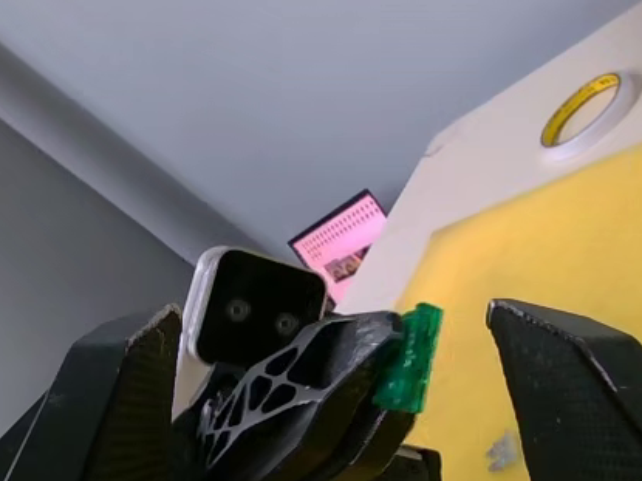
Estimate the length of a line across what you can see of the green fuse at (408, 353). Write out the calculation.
Actual size ≈ 1.9 cm
Endpoints: (396, 410), (420, 303)
Size in pixels = √((420 − 396)² + (410 − 303)²) = 110 px
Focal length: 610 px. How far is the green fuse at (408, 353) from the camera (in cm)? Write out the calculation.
Distance from the camera = focal length × actual size / size in pixels = 610 × 1.9 / 110 = 10.5 cm
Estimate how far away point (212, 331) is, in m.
0.20
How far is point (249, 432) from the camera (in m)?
0.14
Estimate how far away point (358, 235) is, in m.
1.16
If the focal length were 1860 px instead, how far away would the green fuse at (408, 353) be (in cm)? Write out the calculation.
Distance from the camera = focal length × actual size / size in pixels = 1860 × 1.9 / 110 = 32.1 cm
